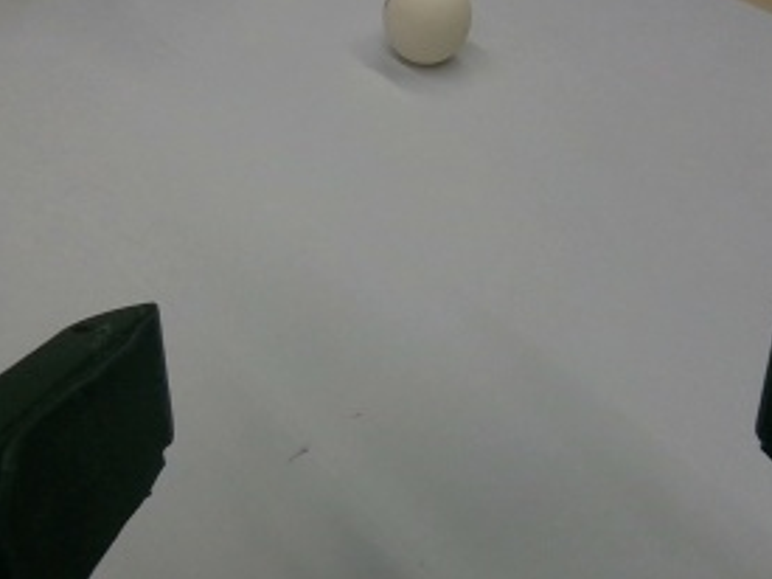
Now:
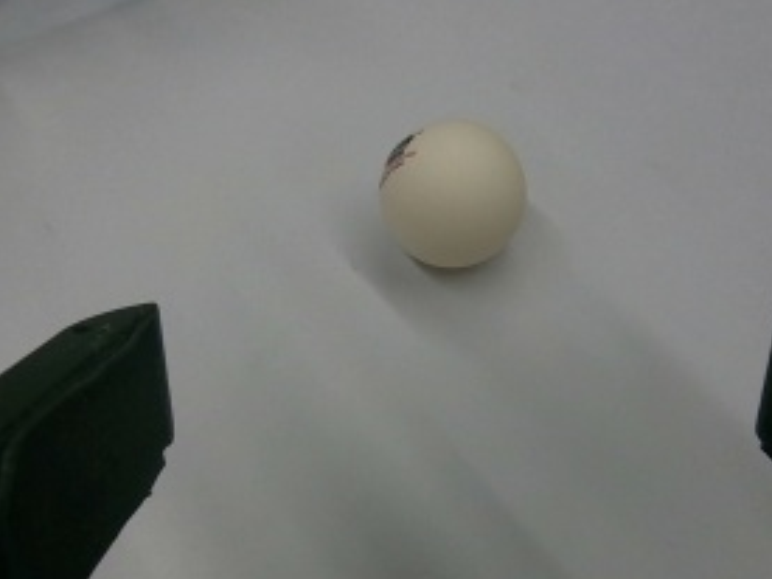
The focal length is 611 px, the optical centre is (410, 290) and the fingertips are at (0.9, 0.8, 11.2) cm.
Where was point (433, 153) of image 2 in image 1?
out of view
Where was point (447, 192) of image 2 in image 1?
[425, 6]
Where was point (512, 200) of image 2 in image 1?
[463, 17]
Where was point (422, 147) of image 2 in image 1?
out of view
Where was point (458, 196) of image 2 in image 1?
[433, 5]
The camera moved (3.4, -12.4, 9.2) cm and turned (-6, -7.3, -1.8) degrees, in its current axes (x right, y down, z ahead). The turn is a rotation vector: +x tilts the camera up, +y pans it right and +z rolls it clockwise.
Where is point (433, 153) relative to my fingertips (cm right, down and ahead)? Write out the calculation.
In image 1: out of view, so can't triangulate
Estimated depth: about 15.1 cm
Right of the camera = (x - centre x) * depth / focal length = (433 - 410) * 15.1 / 611 = 0.6 cm
Down from the camera = (y - centre y) * depth / focal length = (153 - 290) * 15.1 / 611 = -3.4 cm
Offset = (right, down, depth) - fingertips = (0.6, -3.4, 15.1) - (0.9, 0.8, 11.2) = (-0.3, -4.2, 3.9) cm
Between the fingers? no
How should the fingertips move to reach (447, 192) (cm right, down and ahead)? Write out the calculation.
In image 1: (425, 6)
Lens distortion: small
With the camera's turn undone = (425, 6) rotated by (6, 7.3, 1.8) degrees = (517, -79)
Parallax in y = -79 - 192 = -271 px
Pixels from centre = -79 - 290 = -369 px
Depth = (focal length * move down - pixels from centre * move ahead) / parallax = (611 * (-12.4) - (-369) * 9.2) / (-271) = (-7576.4 - (-3394.8)) / (-271) = -4181.6 / (-271) = 15.4 cm
Right of the camera = (x - centre x) * depth / focal length = (447 - 410) * 15.4 / 611 = 0.9 cm
Down from the camera = (y - centre y) * depth / focal length = (192 - 290) * 15.4 / 611 = -2.5 cm
Offset = (right, down, depth) - fingertips = (0.9, -2.5, 15.4) - (0.9, 0.8, 11.2) = (0.0, -3.3, 4.2) cm
Between the fingers? no
